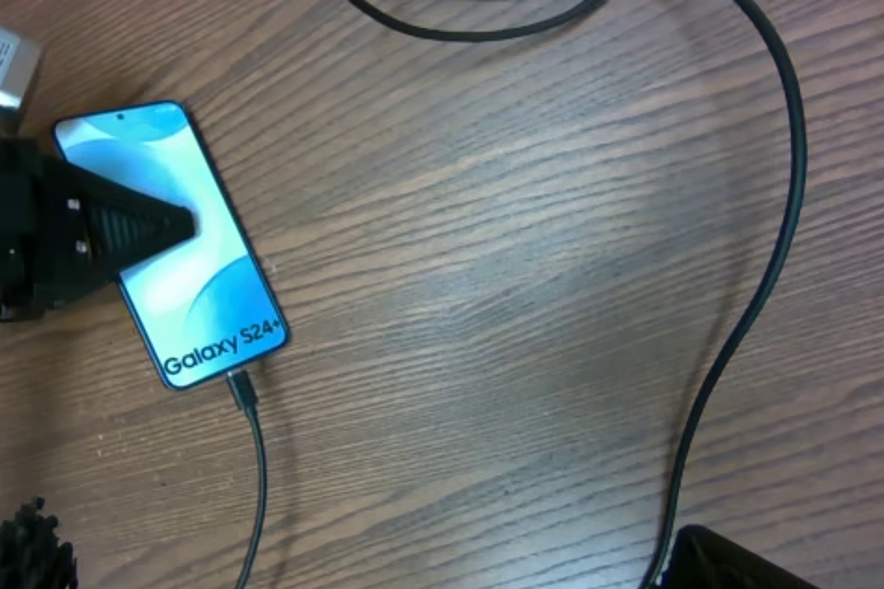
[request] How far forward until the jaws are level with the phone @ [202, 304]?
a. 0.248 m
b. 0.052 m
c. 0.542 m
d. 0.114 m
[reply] a. 0.248 m
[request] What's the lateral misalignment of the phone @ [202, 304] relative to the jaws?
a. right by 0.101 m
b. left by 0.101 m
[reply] b. left by 0.101 m
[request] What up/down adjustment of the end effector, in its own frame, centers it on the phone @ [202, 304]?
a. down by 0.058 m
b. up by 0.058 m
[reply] a. down by 0.058 m
